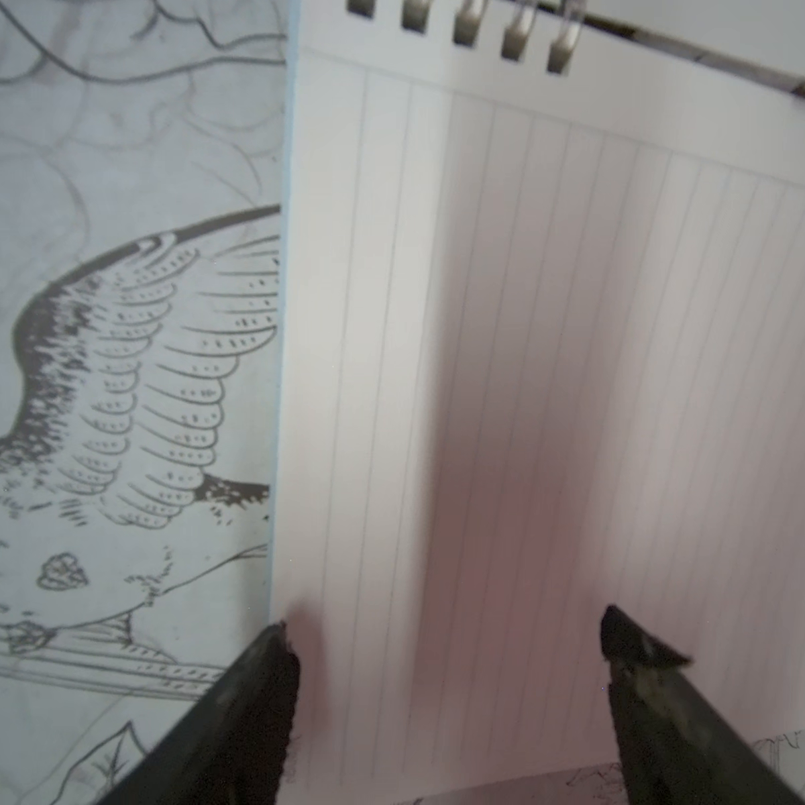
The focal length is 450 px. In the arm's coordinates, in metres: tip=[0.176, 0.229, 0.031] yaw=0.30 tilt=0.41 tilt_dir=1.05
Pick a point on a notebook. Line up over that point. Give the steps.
Notebook: pixel (691, 337)
Where the gripper would land: (425, 586)
Offset right in the image ≈ 0.071 m
Offset up in the image ≈ 0.060 m
Image right, in the arm's axes = (cos(yaw), sin(yaw)) = (cos(0.30), sin(0.30)) = (0.955, 0.296)
Image up, in the arm's axes = (-sin(yaw), cos(yaw)) = (-0.296, 0.955)
Move = offset right * image right + offset up * image up = 0.071 * (0.955, 0.296) + 0.060 * (-0.296, 0.955) = (0.050, 0.078) m
New position = tip + move = (0.176, 0.229) + (0.050, 0.078) = (0.226, 0.307) m
Distance to move = sqrt(0.050^2 + 0.078^2) = 0.093 m
Lined up already (within 0.02 m)? 0.093 >= 0.02, so no
